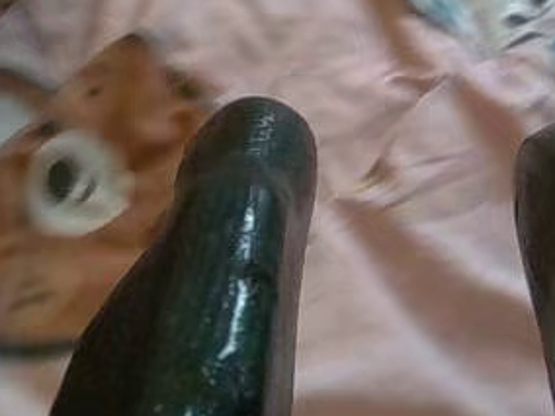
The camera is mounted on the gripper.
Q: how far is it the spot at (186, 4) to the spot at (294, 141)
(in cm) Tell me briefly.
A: The distance is about 42.3 centimeters.
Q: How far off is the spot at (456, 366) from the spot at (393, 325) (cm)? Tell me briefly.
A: Around 3.0 centimeters.
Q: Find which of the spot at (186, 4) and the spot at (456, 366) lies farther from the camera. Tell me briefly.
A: The more distant is the spot at (186, 4).
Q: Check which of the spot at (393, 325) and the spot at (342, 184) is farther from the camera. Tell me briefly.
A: I think the spot at (342, 184).
